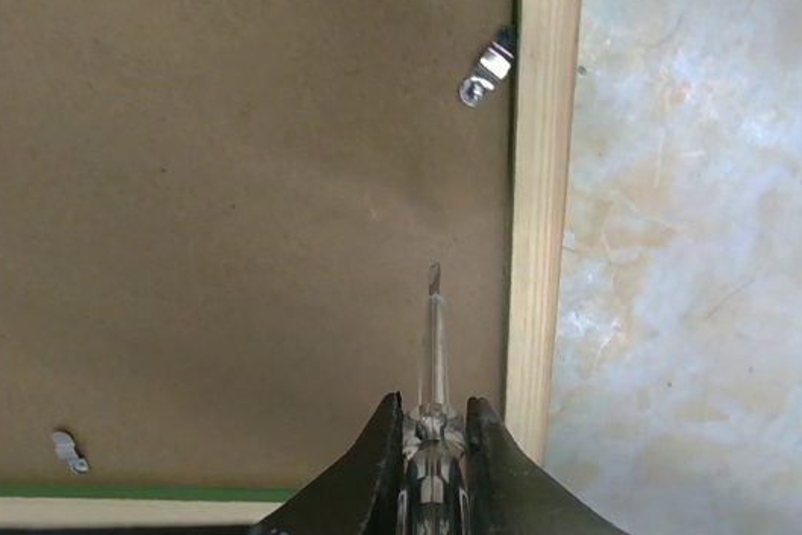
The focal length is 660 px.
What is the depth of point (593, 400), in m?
0.24
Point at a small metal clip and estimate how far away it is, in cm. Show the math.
Pixel: (493, 65)
Edge pixels: (466, 105), (516, 33)
Apparent size = √((516 - 466)² + (105 - 33)²) = 88 px
Real size ≈ 2.3 cm
Distance from the camera = focal length · real size / apparent size = 660 · 2.3 / 88 = 17.2 cm
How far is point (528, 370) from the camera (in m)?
0.23
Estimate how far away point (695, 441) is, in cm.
25.1
